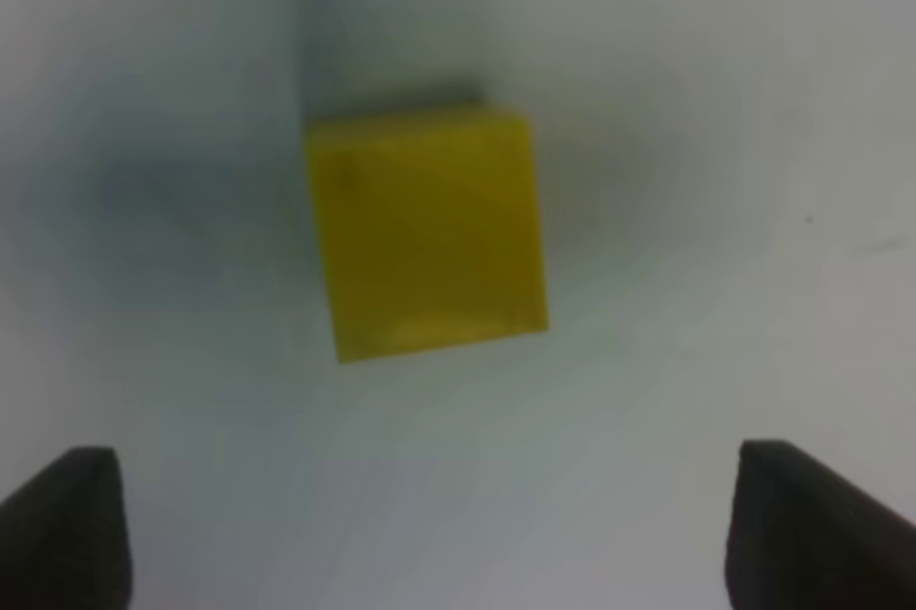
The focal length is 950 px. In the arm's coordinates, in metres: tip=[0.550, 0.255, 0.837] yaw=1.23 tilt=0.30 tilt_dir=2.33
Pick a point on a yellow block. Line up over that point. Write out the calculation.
Yellow block: pixel (422, 193)
Going straight down, the gripper lands at: (402, 365)
Gap right in the image ≈ 0.002 m
Gap up in the image ≈ 0.034 m
Image right, in the arm's axes = (cos(yaw), sin(yaw)) = (cos(1.23), sin(1.23)) = (0.334, 0.942)
Image up, in the arm's axes = (-sin(yaw), cos(yaw)) = (-0.942, 0.334)
Move = gap right · image right + gap up · image up = 0.002 · (0.334, 0.942) + 0.034 · (-0.942, 0.334) = (-0.031, 0.013) m
Target = tip + move = (0.550, 0.255) + (-0.031, 0.013) = (0.519, 0.268) m
Distance to move = √((-0.031)² + 0.013²) = 0.034 m
Lined up to begin with (within 0.02 m)? 0.034 ≥ 0.02, so no
